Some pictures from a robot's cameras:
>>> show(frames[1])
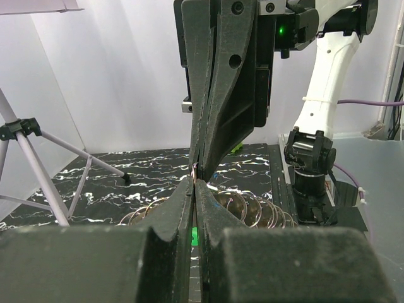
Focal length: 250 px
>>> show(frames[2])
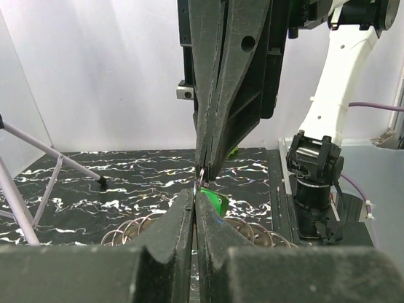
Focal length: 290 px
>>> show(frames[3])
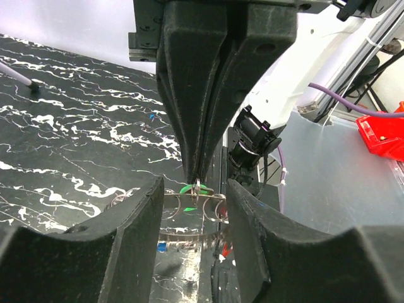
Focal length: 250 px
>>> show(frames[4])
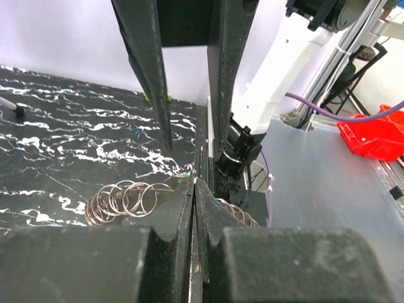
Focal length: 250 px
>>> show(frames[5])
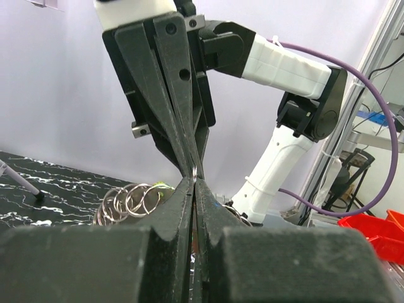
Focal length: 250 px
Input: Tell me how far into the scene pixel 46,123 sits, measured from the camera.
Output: 0.77 metres
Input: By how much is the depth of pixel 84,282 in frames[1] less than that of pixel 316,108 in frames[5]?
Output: 0.38 metres
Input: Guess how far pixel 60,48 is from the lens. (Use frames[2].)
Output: 0.78 metres
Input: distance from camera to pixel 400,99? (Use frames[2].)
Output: 0.70 metres
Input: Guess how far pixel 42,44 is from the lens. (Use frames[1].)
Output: 0.80 metres
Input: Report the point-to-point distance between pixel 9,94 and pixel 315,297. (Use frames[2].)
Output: 0.96 metres
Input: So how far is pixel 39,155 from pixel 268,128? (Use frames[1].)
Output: 0.75 metres
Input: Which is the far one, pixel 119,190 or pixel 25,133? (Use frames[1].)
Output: pixel 119,190
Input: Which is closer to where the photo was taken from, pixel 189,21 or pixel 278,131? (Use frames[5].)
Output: pixel 189,21
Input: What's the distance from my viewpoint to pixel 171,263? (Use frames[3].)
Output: 0.39 metres
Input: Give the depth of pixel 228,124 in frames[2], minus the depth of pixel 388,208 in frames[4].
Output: -0.44 metres
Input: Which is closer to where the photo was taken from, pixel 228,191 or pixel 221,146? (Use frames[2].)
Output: pixel 221,146
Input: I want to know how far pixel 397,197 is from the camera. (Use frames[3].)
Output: 0.63 metres
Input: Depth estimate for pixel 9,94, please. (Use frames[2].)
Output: 0.80 metres
